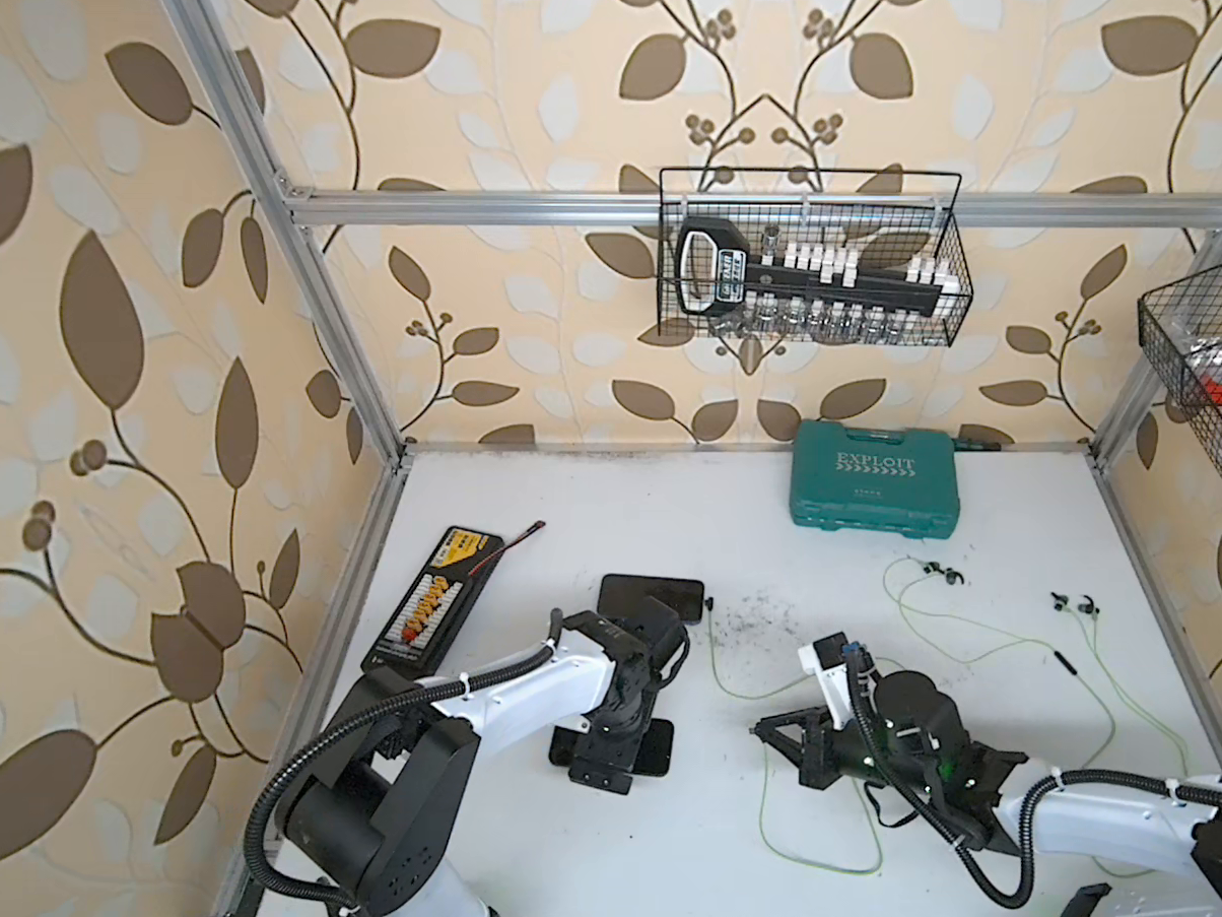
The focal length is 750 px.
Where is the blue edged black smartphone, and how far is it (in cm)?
(677, 595), 106.9 cm
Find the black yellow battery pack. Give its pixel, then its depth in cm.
(415, 642), 95.8 cm
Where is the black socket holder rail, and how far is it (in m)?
(714, 269), 0.860 m
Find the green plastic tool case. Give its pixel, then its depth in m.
(842, 475), 1.141 m
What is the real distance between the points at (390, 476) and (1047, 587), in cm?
105.5
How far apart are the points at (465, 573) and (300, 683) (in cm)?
27.0
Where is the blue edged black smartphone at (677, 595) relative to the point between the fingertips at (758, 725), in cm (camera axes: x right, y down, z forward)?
-9.8, -12.1, 24.0
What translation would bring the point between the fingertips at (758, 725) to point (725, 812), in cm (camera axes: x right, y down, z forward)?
-3.6, 11.2, 4.0
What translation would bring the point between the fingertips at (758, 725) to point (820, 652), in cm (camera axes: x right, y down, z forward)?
5.9, -9.2, -6.3
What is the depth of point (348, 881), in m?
0.452
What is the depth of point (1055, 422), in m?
1.236
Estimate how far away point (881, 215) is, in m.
0.927
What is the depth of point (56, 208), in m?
0.640
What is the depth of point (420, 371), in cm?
116.2
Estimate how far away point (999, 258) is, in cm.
101.3
